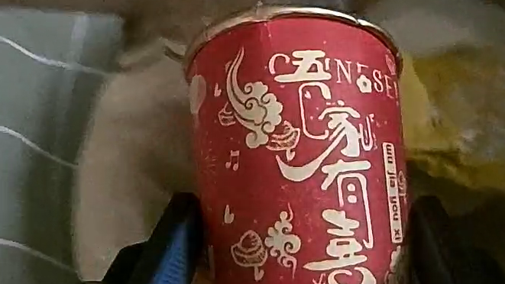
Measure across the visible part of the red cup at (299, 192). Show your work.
Real span: about 4.8 cm
Edge pixels: (200, 200), (405, 185)
Span in pixels = sqrt((405 - 200)^2 + (200 - 185)^2) = 206 px
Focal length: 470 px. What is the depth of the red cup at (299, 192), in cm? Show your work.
Depth = focal length * real span / span in pixels = 470 * 4.8 / 206 = 11.0 cm
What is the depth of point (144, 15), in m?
0.237
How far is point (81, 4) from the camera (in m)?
0.218
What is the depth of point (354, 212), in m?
0.097
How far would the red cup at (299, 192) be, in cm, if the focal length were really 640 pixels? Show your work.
Depth = focal length * real span / span in pixels = 640 * 4.8 / 206 = 14.9 cm
